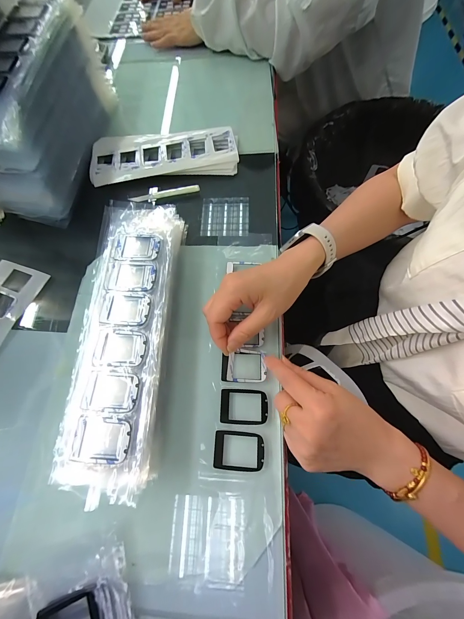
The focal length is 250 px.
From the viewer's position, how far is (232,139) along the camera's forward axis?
411mm

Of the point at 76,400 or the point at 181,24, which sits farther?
the point at 181,24

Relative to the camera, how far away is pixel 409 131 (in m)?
0.861

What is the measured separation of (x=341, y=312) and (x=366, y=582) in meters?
0.409

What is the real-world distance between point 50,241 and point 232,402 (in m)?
0.412

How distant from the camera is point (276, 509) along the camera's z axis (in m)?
0.245

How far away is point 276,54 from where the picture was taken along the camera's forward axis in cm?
48.3

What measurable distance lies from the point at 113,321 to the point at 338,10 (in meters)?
0.665

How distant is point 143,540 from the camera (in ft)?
0.786

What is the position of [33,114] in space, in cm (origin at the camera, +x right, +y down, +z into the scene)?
(-24.9, -24.3, 30.9)

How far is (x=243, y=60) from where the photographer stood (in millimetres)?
516

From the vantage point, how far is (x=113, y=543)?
0.769 ft

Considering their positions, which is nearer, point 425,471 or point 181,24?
point 425,471

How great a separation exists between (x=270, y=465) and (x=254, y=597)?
10.5 cm

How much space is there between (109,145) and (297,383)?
46.5cm

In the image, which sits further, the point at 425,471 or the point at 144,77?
the point at 144,77

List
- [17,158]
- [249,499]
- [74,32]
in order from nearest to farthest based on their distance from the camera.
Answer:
[249,499] → [17,158] → [74,32]

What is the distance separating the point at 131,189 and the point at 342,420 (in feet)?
1.415

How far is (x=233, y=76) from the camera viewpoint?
1.714ft

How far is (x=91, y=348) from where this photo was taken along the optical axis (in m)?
0.250

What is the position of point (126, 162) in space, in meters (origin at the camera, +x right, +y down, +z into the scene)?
(-0.172, -0.236, 0.404)

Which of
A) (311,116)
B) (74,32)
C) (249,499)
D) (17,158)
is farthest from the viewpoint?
(311,116)

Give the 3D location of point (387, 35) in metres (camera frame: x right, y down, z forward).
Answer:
(0.359, -0.638, 0.610)
